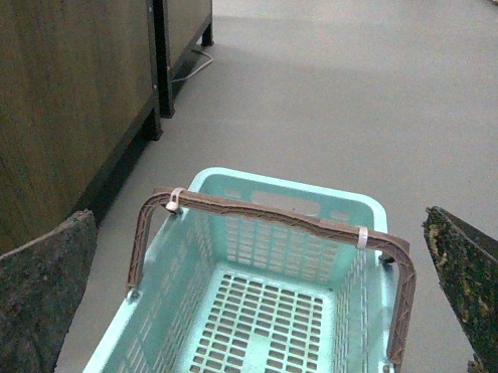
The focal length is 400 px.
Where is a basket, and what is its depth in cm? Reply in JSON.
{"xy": [246, 287], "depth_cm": 67.1}
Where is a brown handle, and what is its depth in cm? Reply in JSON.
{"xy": [393, 246], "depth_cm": 36.5}
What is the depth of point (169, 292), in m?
0.519
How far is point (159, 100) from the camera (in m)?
1.179
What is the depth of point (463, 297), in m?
0.085
